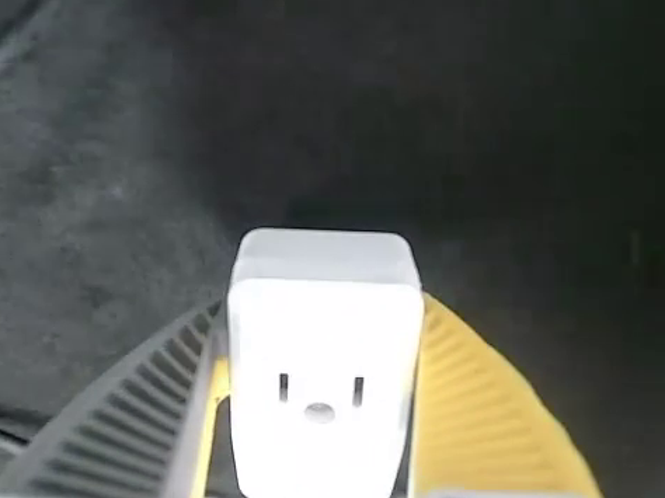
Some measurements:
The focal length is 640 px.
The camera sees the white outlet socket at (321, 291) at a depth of 4.0in.
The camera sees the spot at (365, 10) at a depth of 3.6in.
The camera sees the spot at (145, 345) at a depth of 4.2in.
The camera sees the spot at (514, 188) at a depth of 4.6in.
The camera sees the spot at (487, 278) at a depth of 5.3in.
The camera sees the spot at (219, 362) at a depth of 4.4in.
